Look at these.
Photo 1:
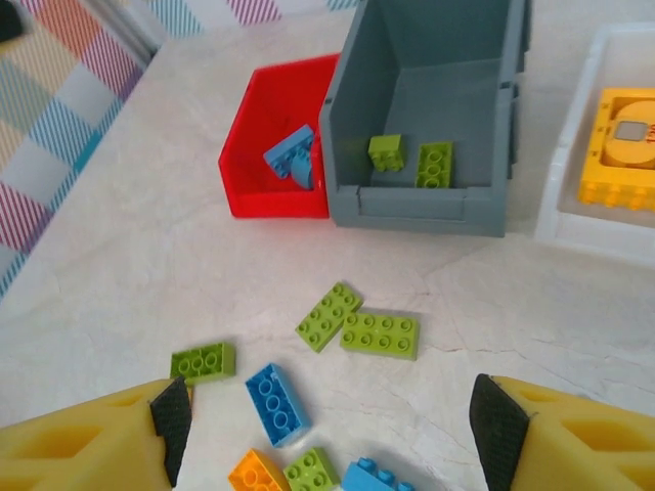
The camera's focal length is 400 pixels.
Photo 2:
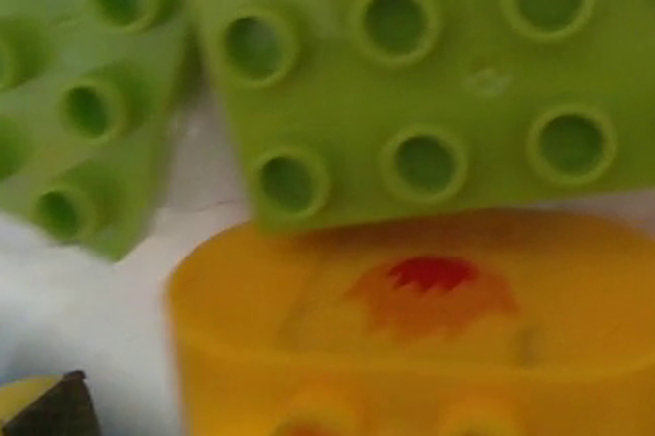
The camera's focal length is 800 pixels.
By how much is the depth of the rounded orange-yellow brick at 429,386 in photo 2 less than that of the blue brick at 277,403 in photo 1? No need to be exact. 28 cm
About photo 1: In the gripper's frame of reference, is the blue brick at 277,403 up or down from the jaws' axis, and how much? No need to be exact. 21 cm down
